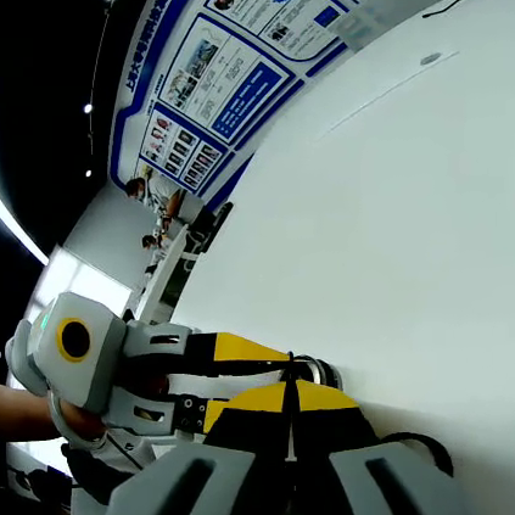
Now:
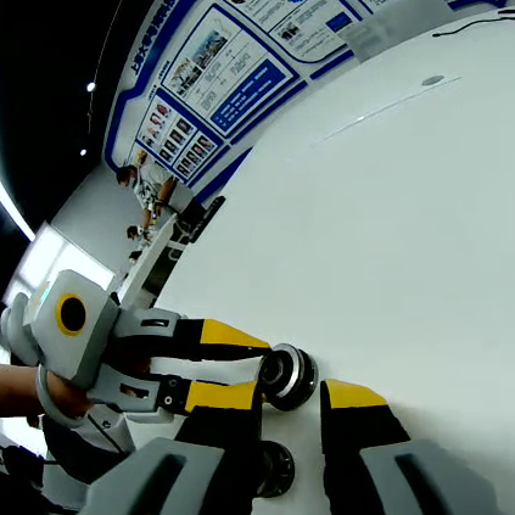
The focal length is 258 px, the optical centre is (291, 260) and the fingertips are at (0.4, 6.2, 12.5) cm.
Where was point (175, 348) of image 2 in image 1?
[188, 366]
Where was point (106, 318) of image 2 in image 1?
[113, 339]
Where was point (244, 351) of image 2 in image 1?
[262, 365]
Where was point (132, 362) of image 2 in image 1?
[147, 381]
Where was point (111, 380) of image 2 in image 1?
[124, 403]
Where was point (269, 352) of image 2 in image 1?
[288, 365]
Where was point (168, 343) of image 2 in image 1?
[180, 361]
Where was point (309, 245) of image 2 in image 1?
[322, 242]
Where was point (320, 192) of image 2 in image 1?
[329, 185]
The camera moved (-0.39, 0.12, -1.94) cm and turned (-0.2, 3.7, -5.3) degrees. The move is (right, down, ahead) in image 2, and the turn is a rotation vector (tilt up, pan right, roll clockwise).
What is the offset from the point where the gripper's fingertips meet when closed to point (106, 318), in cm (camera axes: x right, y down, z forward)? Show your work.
Match in image 1: (113, 339)
Lens distortion: too large to triangulate
Estimated depth ~ 14.9 cm
Right of the camera ~ -13.4 cm
Down from the camera ~ 4.2 cm
Offset = (right, down, depth) - fingertips = (-13.4, 4.2, 14.9) - (0.4, 6.2, 12.5) = (-13.8, -2.0, 2.4) cm
Between the fingers? no
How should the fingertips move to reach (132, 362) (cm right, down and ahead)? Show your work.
Match in image 1: (147, 381)
Lens distortion: too large to triangulate
Estimated depth ~ 16.9 cm
Right of the camera ~ -13.0 cm
Down from the camera ~ 8.3 cm
Offset = (right, down, depth) - fingertips = (-13.0, 8.3, 16.9) - (0.4, 6.2, 12.5) = (-13.4, 2.1, 4.4) cm
Between the fingers? no
